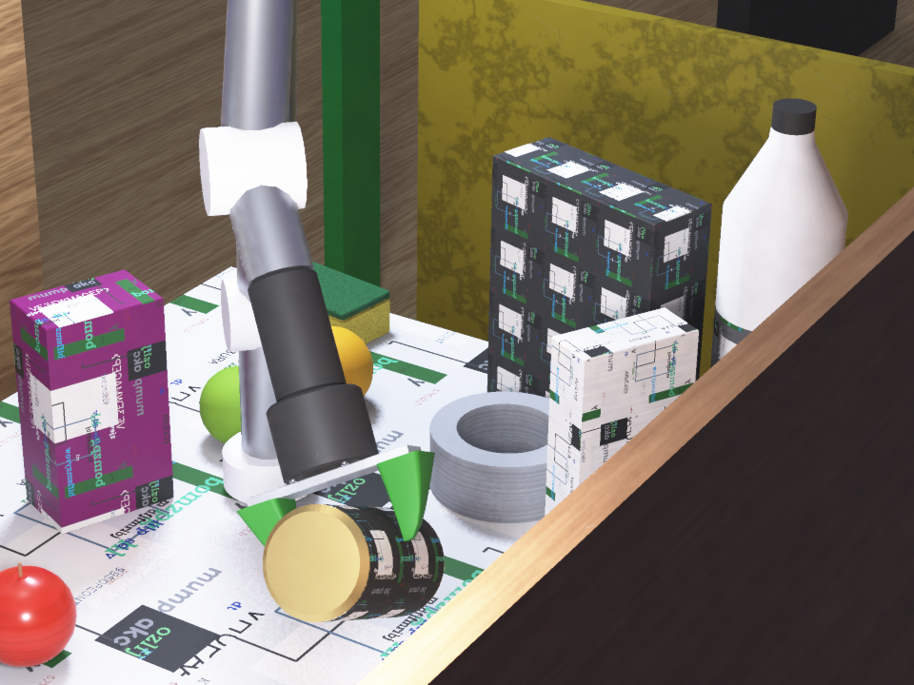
deeper object, the can at <349, 564> vs the box at <93, 399> = The box
the point at <784, 190> camera depth = 1.51 metres
measured depth of the point at <240, 13> = 1.33 metres
depth to the point at <95, 440> = 1.57 metres
further back: the point at <40, 415> or the point at <319, 302> = The point at <40, 415>
depth reading for the point at <478, 277> = 2.27 metres
camera-to-point at <430, 560> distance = 1.29 metres
the can at <349, 564>–the box at <93, 399> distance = 0.40 metres
